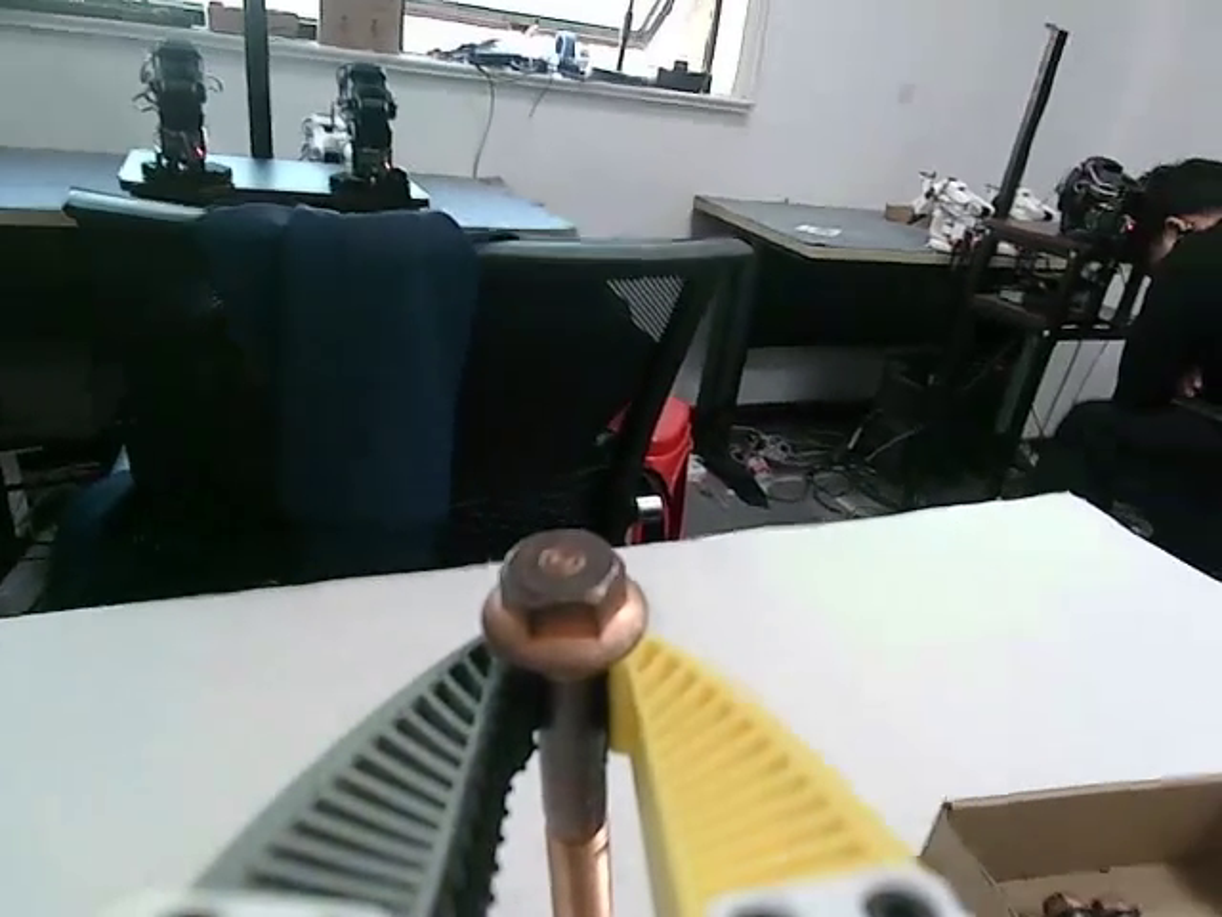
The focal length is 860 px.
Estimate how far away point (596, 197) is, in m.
2.503
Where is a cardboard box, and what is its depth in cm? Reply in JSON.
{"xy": [379, 29], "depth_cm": 216.6}
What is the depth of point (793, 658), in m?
0.588
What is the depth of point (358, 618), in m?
0.571
